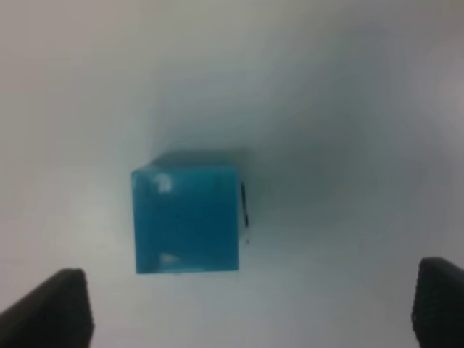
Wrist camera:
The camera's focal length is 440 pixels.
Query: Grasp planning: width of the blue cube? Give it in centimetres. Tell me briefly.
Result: About 3.8 centimeters.
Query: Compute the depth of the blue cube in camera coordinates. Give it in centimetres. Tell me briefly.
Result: 16.1 centimeters, roughly.
